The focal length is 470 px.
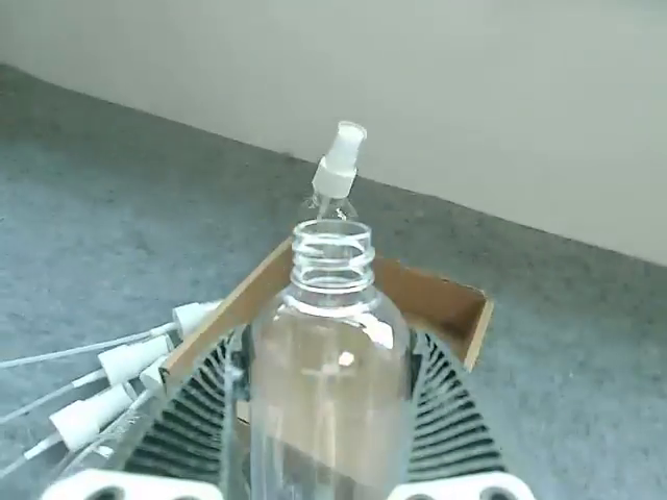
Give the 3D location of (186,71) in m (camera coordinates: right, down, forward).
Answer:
(-0.172, -0.193, 0.508)

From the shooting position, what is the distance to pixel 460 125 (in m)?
0.424

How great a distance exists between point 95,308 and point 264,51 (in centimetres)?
28.3

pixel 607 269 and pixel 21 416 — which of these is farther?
pixel 607 269

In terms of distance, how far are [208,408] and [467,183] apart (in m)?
0.399

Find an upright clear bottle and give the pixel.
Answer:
(328,354)

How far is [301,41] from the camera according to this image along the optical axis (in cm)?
43.6

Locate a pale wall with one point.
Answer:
(500, 105)

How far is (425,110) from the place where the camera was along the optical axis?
429 millimetres

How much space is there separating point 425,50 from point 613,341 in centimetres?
27.5

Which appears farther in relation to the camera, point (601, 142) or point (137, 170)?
point (137, 170)

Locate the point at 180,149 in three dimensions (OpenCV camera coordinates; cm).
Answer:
(-17.6, -10.8, 50.4)

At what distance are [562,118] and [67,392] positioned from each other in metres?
0.410

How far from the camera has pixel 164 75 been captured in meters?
0.521

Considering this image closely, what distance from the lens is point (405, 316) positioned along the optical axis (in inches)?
13.87

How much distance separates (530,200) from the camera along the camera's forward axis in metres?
0.440

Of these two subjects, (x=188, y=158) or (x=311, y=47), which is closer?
(x=311, y=47)

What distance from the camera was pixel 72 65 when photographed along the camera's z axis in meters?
0.568

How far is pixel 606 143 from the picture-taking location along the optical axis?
38.4cm
